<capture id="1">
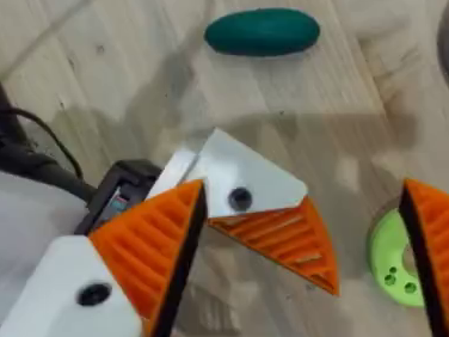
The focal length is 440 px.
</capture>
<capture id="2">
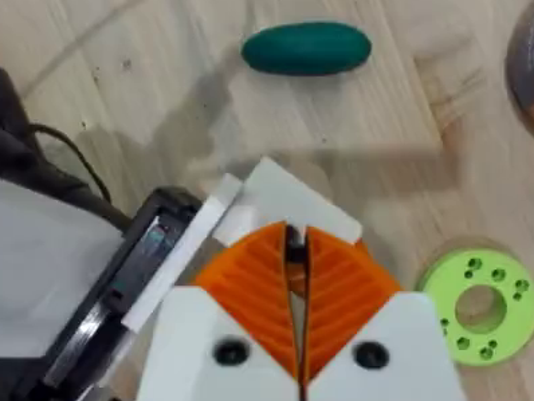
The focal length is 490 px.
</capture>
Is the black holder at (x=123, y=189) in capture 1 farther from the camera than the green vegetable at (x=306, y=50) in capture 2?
No.
